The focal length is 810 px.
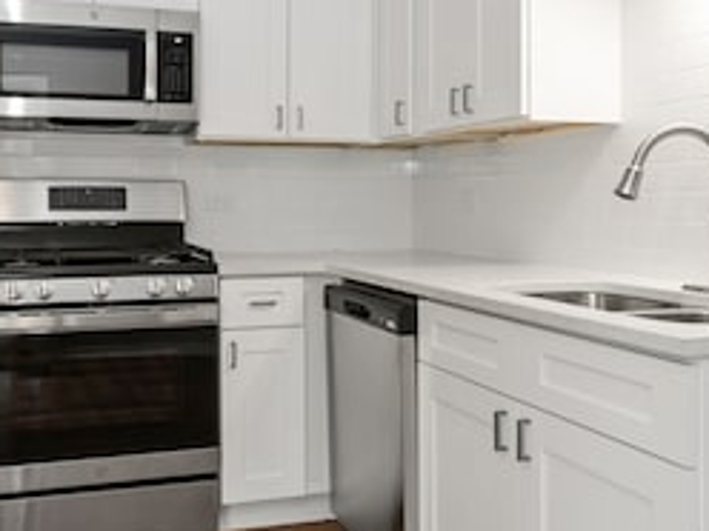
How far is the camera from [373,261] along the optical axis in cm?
313

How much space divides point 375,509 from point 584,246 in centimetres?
106

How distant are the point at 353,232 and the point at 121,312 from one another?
1322 millimetres

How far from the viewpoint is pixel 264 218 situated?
345 cm

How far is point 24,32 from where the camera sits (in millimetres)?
2609

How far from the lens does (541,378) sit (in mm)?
1860

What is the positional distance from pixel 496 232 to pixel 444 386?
1028mm

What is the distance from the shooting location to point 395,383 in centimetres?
246

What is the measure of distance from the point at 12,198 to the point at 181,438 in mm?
1098

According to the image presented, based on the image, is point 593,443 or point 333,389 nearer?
point 593,443

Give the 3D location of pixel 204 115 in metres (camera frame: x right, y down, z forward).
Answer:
(-0.58, -0.58, 2.99)

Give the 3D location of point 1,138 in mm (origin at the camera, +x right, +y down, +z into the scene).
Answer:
(-1385, -498, 2964)

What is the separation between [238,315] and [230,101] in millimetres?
835

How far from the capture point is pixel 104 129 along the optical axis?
2.93 meters

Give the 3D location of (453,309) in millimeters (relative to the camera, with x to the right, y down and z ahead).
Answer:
(245, 108, 2217)

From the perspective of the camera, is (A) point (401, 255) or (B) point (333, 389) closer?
(B) point (333, 389)

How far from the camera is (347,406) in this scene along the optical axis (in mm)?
2800

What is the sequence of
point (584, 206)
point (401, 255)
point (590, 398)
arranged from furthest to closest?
point (401, 255) > point (584, 206) > point (590, 398)

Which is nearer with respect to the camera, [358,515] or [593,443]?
[593,443]

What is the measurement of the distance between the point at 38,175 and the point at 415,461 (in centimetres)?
178

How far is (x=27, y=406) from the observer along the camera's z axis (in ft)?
8.20

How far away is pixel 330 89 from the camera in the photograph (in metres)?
3.19

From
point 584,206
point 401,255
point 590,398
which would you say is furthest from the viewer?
point 401,255
